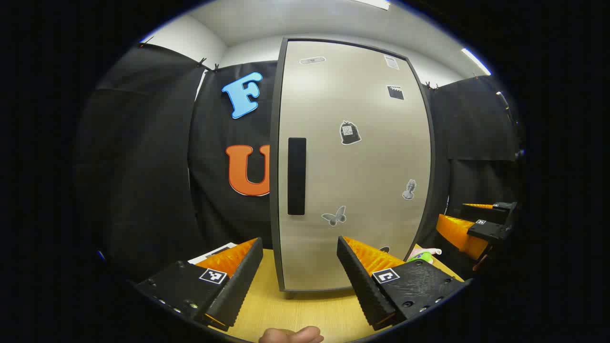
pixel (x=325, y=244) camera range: 27.8 centimeters
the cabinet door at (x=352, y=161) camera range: 26.2 centimeters
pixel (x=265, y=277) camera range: 47.6 centimeters
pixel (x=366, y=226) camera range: 27.4 centimeters
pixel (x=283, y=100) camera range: 25.5 centimeters
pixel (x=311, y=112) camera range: 25.6 centimeters
